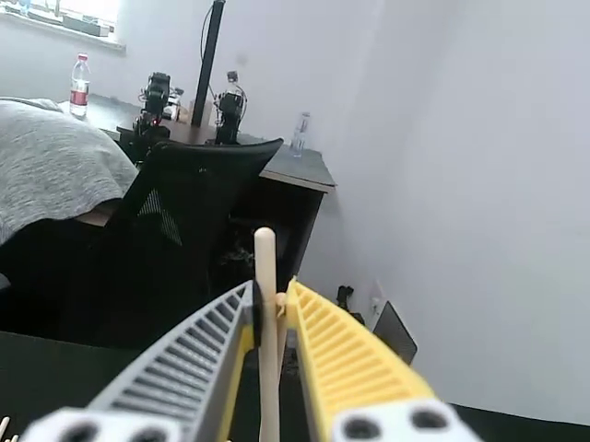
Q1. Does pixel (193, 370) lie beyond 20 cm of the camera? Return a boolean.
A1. false

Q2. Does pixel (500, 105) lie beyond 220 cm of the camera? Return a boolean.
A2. false

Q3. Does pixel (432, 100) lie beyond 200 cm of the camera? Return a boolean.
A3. false

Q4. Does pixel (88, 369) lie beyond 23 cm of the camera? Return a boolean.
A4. true

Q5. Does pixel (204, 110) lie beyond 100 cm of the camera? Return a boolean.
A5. true

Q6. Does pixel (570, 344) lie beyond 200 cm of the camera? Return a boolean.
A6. false

